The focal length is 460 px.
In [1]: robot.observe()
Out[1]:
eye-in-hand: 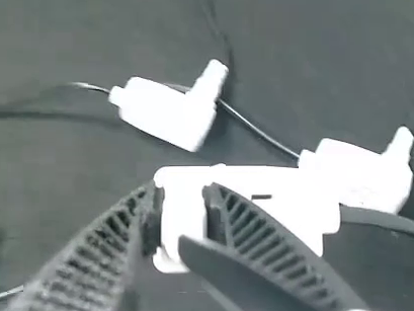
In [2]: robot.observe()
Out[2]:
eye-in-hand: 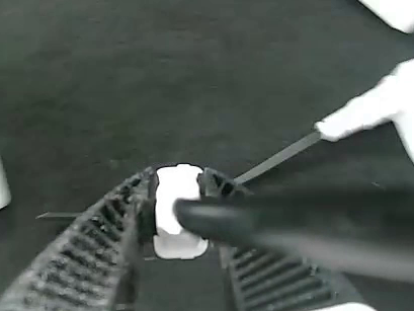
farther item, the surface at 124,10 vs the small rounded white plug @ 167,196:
surface at 124,10
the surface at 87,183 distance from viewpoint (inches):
8.1
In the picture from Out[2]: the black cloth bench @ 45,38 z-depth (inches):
8.9
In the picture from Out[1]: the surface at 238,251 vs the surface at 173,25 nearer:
surface at 238,251
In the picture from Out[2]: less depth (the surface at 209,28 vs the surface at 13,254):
surface at 13,254
